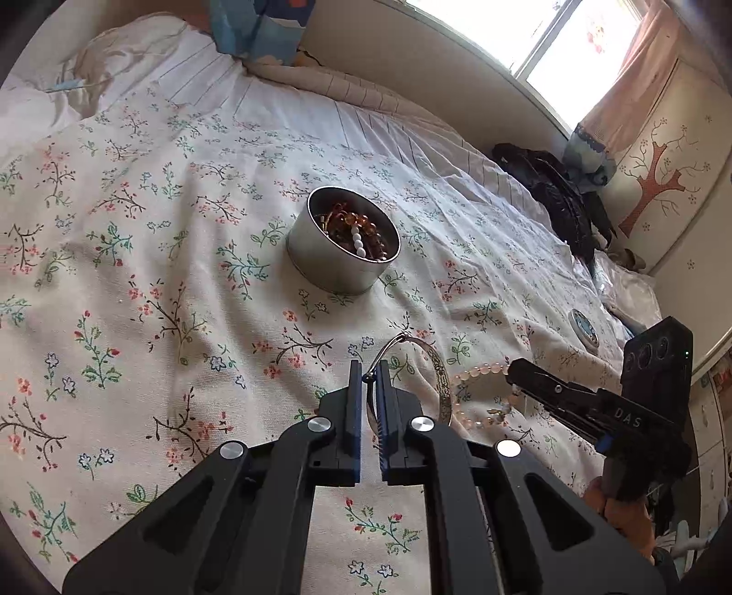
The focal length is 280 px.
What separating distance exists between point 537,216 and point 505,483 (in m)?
0.967

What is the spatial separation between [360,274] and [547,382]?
0.563ft

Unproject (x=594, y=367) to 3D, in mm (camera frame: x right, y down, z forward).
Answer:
(375, 112, 333)

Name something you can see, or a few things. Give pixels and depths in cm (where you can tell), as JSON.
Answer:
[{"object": "window", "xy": [525, 32]}, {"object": "floral bedspread", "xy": [151, 284], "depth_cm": 16.8}, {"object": "small round disc", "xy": [583, 327], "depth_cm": 44.1}, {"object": "pink bead bracelet", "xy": [481, 371]}, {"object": "silver bangle", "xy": [441, 384]}]

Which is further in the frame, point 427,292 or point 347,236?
point 427,292

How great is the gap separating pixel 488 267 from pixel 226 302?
0.318 metres

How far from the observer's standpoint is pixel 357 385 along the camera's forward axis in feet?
0.349

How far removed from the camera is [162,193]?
217mm

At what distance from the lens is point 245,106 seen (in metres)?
0.446

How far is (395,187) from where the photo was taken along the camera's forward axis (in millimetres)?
451

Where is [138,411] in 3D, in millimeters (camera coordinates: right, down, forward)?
(-130, 66, 114)

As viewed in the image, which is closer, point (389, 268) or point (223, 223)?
point (223, 223)

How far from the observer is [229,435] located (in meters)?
0.124

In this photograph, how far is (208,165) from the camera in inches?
10.86

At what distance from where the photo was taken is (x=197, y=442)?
0.385ft

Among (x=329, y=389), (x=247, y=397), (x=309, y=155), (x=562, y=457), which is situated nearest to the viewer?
(x=247, y=397)

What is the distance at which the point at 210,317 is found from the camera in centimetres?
16.9

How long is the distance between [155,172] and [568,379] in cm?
58.2
